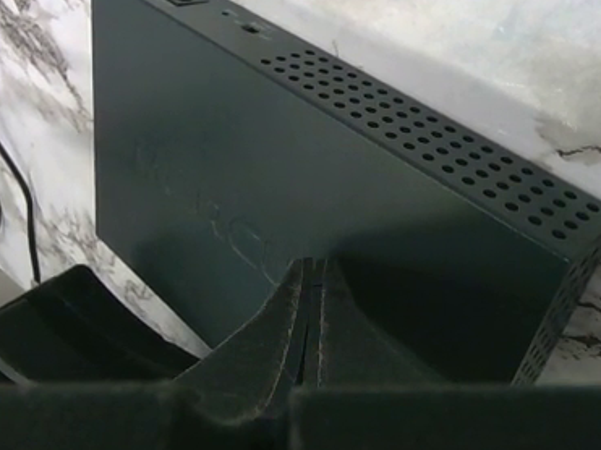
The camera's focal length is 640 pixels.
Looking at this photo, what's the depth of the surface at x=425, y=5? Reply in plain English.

The scene depth at the surface at x=425, y=5 is 0.138m.

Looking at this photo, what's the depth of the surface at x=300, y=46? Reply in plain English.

The scene depth at the surface at x=300, y=46 is 0.162m.

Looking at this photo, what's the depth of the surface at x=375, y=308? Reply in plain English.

The scene depth at the surface at x=375, y=308 is 0.146m.

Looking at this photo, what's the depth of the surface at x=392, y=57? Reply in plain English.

The scene depth at the surface at x=392, y=57 is 0.149m.

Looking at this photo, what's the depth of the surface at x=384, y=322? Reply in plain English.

The scene depth at the surface at x=384, y=322 is 0.145m.

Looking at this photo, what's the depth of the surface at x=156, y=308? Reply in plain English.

The scene depth at the surface at x=156, y=308 is 0.291m.

